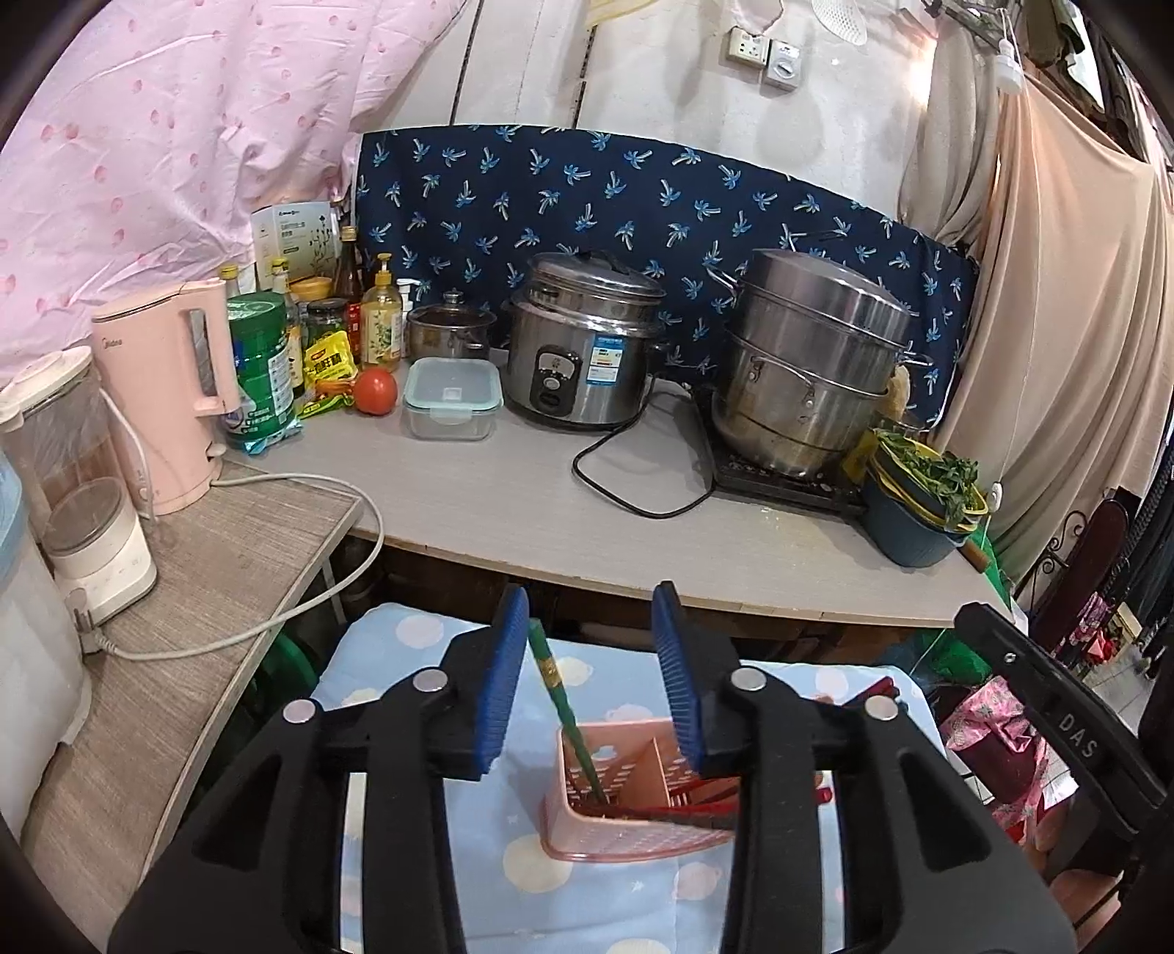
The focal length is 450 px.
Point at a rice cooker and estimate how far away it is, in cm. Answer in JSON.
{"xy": [582, 352], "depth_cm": 64.4}
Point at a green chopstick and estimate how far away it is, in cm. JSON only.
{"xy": [569, 722], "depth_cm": 21.2}
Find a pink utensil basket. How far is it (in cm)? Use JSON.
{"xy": [624, 843], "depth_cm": 21.9}
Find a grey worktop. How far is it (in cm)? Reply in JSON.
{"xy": [513, 505], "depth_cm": 54.9}
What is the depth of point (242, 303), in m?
0.449
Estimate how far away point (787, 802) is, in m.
0.047
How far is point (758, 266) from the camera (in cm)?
57.1
